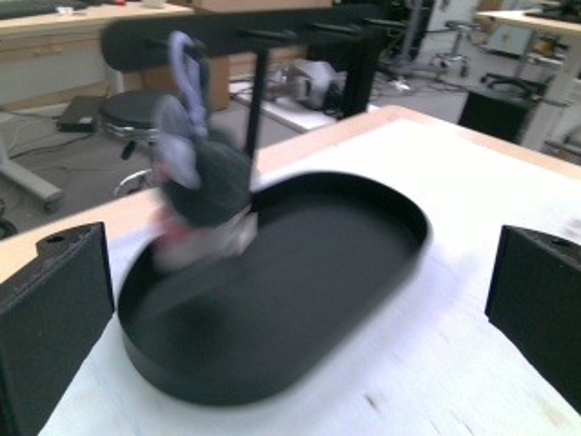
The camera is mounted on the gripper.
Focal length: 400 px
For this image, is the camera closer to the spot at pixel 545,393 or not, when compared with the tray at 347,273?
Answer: yep
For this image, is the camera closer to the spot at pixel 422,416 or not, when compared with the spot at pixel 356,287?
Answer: yep
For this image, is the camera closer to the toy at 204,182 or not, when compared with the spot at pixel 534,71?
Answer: yep
